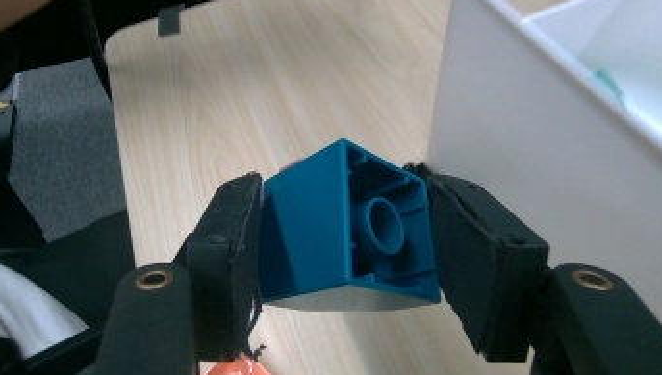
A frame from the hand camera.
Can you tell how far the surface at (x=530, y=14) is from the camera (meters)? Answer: 0.378 m
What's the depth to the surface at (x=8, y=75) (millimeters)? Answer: 308 mm
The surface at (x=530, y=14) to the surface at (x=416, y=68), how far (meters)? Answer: 0.125 m
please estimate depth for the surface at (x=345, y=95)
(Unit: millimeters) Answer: 335 mm
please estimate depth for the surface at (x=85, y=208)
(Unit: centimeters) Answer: 102.8 cm
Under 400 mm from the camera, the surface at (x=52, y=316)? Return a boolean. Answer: true
